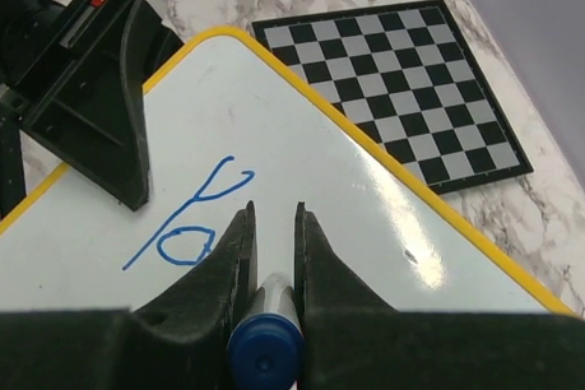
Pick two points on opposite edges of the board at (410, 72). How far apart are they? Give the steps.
True size: about 35.7 cm
Endpoints: (340, 11), (527, 173)
Apparent size = sqrt((527 - 340)^2 + (173 - 11)^2) = 247 px
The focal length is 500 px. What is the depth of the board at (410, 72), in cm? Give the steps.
Distance = focal length * true size / apparent size = 500 * 35.7 / 247 = 72.3 cm
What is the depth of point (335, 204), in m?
0.238
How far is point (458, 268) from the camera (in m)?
0.220
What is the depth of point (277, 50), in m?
0.710
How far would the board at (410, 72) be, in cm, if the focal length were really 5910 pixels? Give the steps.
Distance = focal length * true size / apparent size = 5910 * 35.7 / 247 = 854.2 cm
